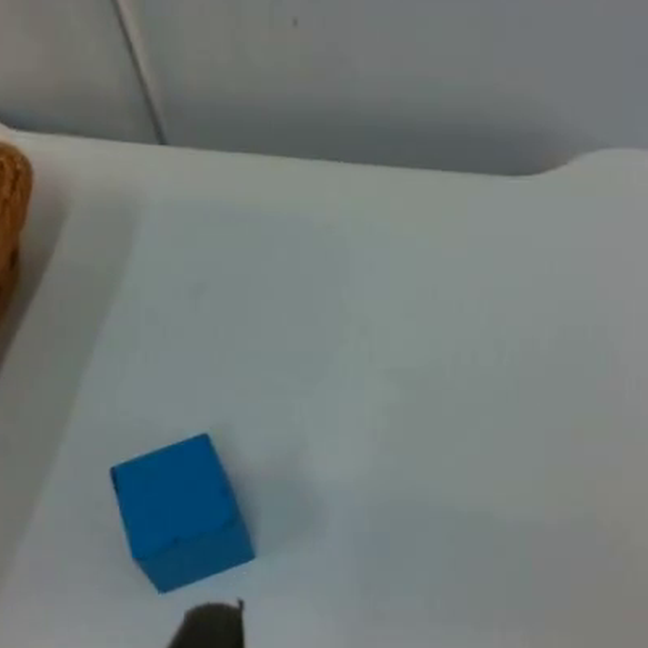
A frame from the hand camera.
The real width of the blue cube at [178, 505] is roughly 5 centimeters.
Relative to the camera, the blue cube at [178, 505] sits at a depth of 45 centimeters.
